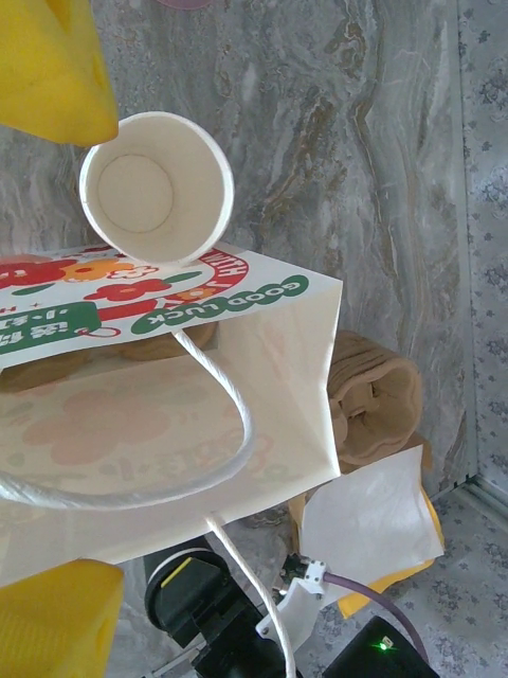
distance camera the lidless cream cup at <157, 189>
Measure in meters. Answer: About 0.343m.
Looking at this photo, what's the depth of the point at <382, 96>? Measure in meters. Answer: About 0.456m.
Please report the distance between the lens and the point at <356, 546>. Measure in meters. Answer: About 0.596m.
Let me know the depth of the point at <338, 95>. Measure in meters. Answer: About 0.436m.
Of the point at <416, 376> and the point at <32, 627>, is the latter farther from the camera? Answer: Nope.
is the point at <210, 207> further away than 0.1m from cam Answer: Yep.
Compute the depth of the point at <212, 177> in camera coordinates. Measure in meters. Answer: About 0.275m.
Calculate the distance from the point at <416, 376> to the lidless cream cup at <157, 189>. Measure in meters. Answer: About 0.298m.
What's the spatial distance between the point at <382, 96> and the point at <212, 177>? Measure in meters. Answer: About 0.298m.
